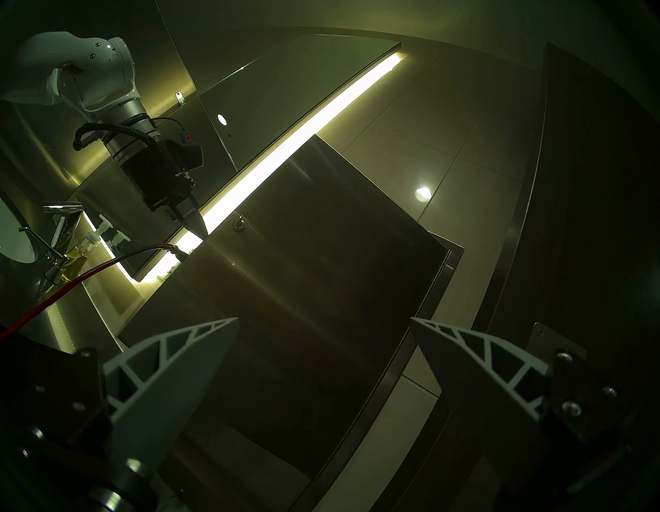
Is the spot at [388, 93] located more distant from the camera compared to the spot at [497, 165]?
yes
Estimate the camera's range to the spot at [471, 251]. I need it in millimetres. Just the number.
538
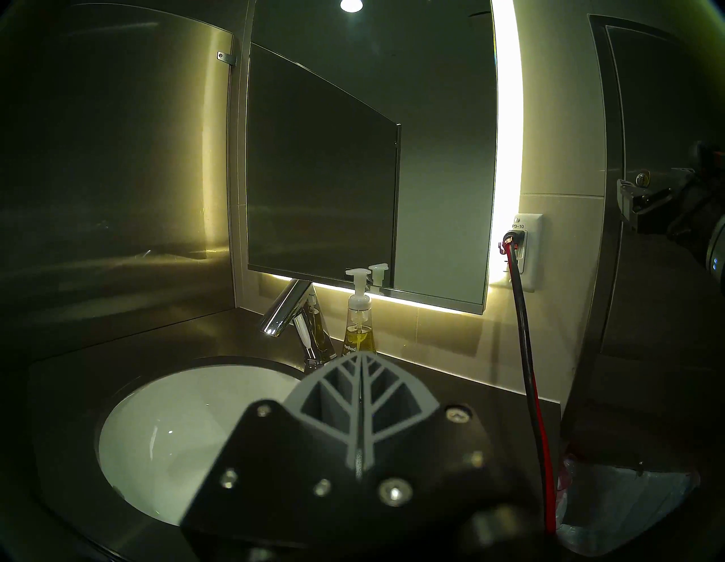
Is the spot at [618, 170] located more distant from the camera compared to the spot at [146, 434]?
no
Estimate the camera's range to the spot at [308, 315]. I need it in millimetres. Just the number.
523
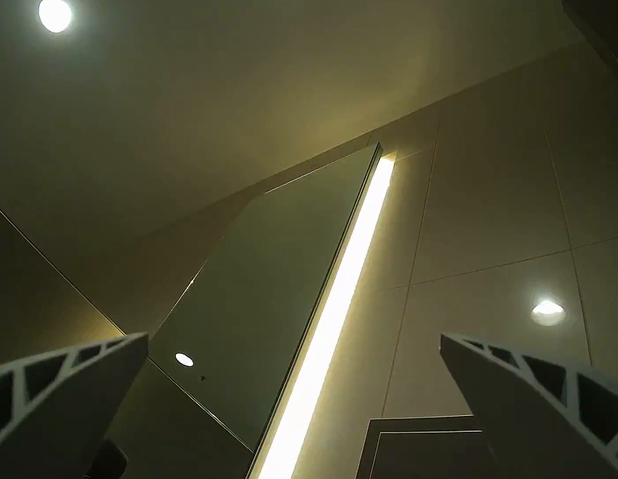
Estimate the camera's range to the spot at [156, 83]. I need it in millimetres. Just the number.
1873
